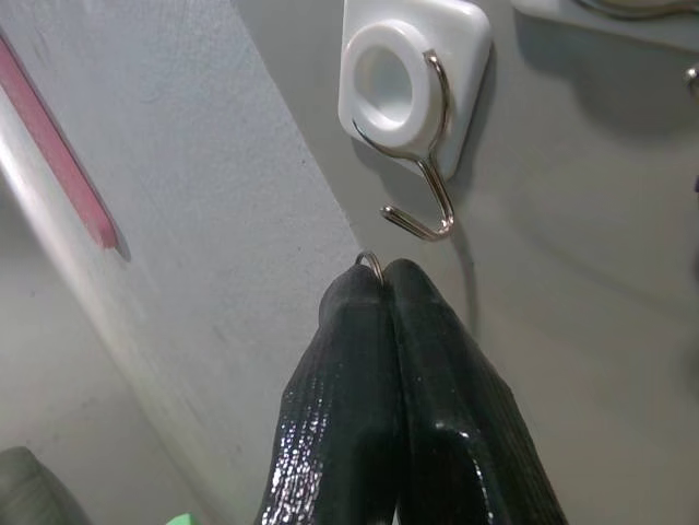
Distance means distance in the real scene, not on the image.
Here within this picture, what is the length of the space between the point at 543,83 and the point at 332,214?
8.9cm

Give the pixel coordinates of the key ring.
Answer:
(370,261)

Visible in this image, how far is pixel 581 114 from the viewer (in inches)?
3.04

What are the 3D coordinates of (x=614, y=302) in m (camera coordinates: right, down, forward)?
(0.053, 0.009, 0.088)

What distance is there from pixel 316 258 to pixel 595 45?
0.127m

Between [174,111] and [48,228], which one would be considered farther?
[48,228]

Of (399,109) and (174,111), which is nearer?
(399,109)

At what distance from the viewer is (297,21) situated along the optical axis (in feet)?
0.409

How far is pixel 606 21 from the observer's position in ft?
0.223

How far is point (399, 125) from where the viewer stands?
0.346 ft

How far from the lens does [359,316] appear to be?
2.88 inches

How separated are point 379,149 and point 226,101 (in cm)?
9.6

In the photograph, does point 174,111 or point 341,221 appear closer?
point 341,221

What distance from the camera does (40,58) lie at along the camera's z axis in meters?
0.358

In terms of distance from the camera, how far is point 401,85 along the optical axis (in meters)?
0.100

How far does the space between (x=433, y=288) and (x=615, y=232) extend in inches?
1.39

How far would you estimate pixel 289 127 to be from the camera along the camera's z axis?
0.154 meters

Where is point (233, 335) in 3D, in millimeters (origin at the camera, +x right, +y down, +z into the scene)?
(-86, 58, 334)

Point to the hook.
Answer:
(421,164)
